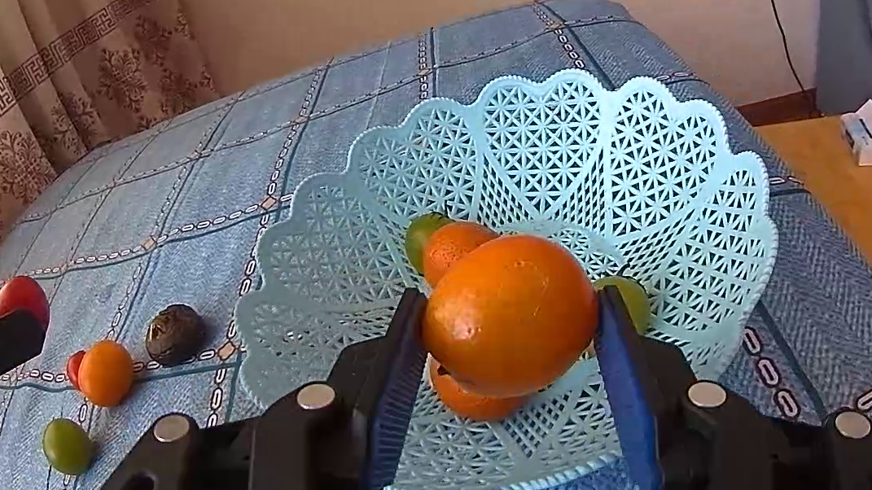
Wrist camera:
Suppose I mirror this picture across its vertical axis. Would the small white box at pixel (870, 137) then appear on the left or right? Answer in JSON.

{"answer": "left"}

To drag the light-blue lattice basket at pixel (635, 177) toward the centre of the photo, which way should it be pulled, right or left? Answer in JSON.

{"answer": "left"}

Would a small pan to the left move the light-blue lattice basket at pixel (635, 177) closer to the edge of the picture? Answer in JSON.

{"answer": "yes"}

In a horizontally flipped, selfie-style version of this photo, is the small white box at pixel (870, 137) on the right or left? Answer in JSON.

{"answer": "left"}

